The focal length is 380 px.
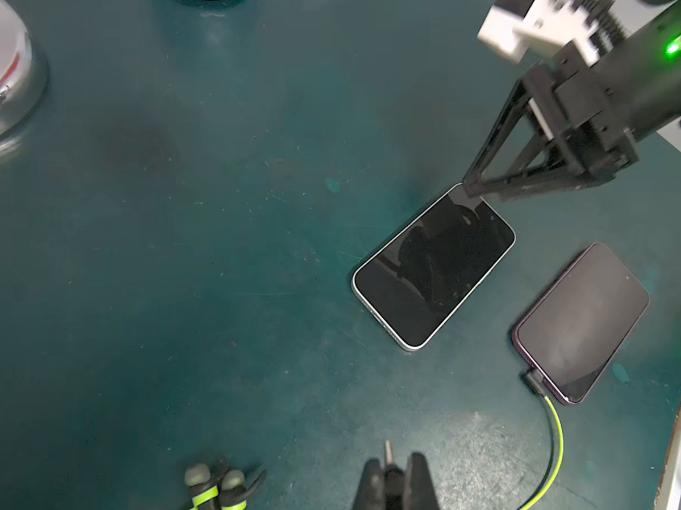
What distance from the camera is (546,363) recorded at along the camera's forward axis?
277 millimetres

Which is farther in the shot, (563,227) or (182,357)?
(563,227)

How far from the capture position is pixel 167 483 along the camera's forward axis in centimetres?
21.4

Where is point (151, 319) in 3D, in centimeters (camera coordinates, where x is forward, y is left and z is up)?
(24.9, 11.3, -3.7)

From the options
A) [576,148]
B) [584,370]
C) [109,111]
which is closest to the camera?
[576,148]

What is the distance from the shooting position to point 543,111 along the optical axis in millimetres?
216

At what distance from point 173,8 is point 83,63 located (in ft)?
0.311

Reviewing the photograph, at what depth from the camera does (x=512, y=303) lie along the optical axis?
0.986 feet

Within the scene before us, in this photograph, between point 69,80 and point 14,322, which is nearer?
point 14,322

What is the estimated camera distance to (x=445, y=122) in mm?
376

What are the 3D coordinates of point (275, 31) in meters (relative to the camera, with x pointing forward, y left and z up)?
(0.381, 0.059, 0.198)

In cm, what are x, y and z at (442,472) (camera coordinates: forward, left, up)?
(23.7, -6.7, -13.3)

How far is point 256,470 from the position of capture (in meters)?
0.223

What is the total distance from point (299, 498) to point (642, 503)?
249 millimetres

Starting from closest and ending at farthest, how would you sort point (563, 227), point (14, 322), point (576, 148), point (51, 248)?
point (576, 148)
point (14, 322)
point (51, 248)
point (563, 227)

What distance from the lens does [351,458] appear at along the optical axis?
0.232 meters

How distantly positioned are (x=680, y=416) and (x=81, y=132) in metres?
0.510

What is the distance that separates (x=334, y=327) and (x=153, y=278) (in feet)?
0.388

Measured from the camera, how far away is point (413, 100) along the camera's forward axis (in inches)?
14.92

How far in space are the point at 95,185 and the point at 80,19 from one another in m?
0.152

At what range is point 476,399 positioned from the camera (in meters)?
0.261

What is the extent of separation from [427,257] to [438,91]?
0.189 meters

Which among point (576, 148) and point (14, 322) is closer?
point (576, 148)
